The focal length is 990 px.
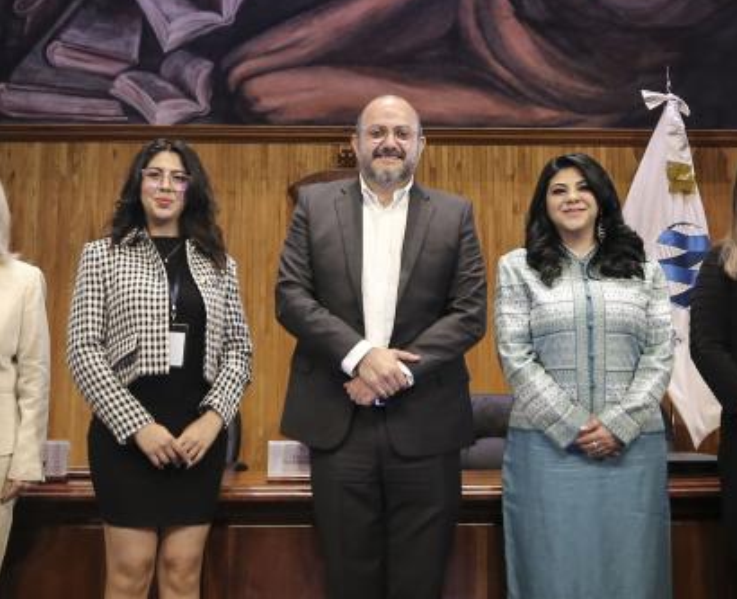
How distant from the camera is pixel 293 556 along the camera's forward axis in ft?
9.19

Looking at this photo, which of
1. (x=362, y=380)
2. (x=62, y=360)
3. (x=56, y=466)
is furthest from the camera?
(x=62, y=360)

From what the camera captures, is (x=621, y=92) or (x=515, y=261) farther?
(x=621, y=92)

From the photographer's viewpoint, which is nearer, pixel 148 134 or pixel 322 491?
pixel 322 491

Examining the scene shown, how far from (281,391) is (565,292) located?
242 cm

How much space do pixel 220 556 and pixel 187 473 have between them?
42cm

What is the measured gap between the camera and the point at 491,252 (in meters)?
4.85

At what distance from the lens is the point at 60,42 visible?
15.6 ft

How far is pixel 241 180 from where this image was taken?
4.80 m

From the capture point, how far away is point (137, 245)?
2585mm

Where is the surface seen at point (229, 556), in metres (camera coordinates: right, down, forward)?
(-0.39, 0.71, 2.80)

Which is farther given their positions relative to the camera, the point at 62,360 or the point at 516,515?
the point at 62,360

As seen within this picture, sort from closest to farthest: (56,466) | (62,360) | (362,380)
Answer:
(362,380)
(56,466)
(62,360)

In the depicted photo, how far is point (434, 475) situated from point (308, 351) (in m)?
0.44

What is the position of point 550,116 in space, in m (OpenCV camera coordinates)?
(0.90, -0.90, 4.83)

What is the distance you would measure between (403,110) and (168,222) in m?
0.69

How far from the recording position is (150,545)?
2470 mm

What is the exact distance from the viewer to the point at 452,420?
2.50 metres

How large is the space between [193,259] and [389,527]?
2.79ft

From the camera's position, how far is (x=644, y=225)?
472 centimetres

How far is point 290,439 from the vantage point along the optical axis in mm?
2868

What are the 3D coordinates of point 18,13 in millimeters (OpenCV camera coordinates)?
(-1712, -1401, 4749)

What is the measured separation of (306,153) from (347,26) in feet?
2.17
